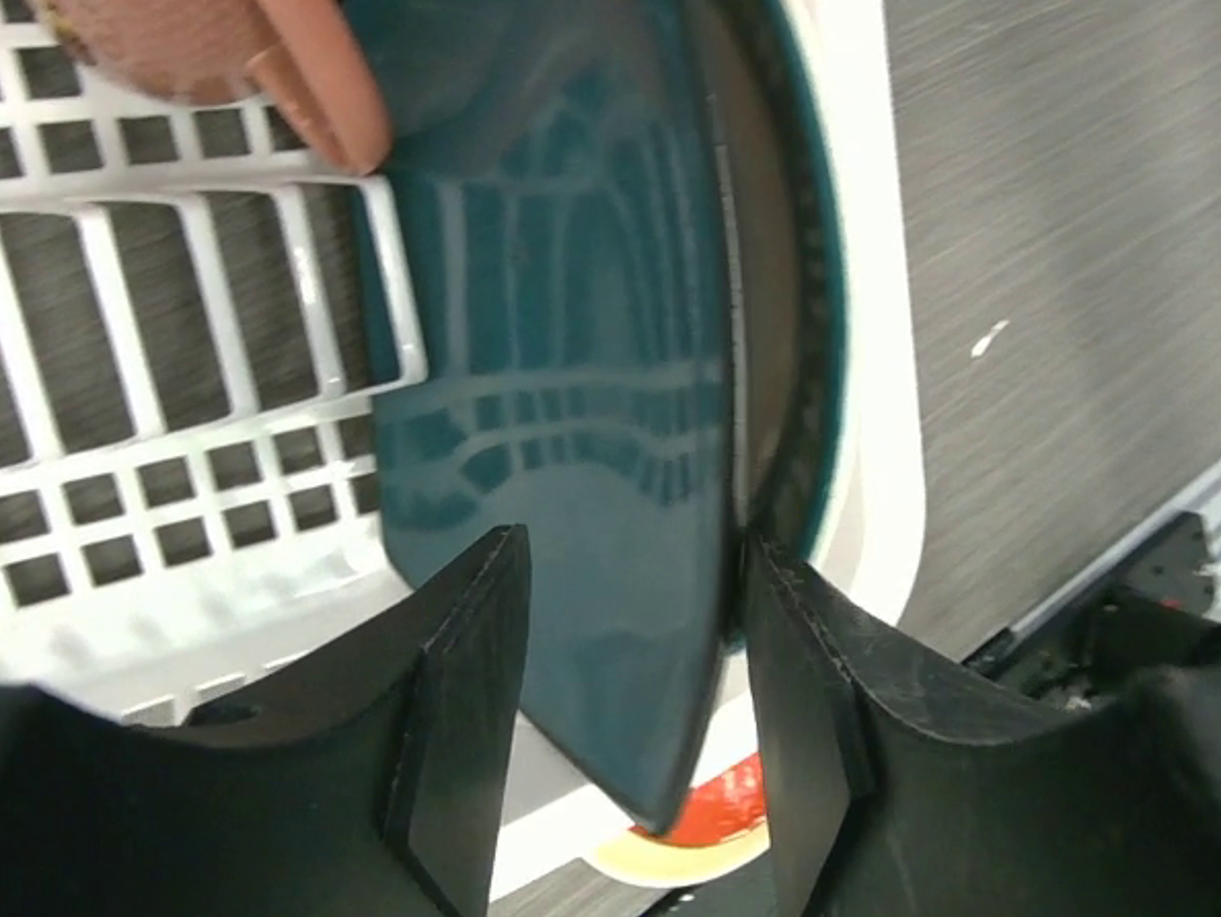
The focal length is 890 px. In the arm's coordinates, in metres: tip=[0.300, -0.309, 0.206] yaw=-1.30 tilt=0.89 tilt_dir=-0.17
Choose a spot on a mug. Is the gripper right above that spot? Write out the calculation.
Mug: pixel (202, 19)
Where the gripper would land: (489, 487)
Gap right in the image ≈ -0.058 m
Gap up in the image ≈ 0.108 m
Image right, in the arm's axes = (cos(yaw), sin(yaw)) = (cos(-1.30), sin(-1.30)) = (0.267, -0.964)
Image up, in the arm's axes = (-sin(yaw), cos(yaw)) = (0.964, 0.267)
Move = gap right × image right + gap up × image up = -0.058 × (0.267, -0.964) + 0.108 × (0.964, 0.267) = (0.089, 0.085) m
New position = tip + move = (0.300, -0.309) + (0.089, 0.085) = (0.389, -0.224) m
Length of the move = √(0.089² + 0.085²) = 0.123 m
Lined up (within 0.02 m)? 0.123 ≥ 0.02, so no
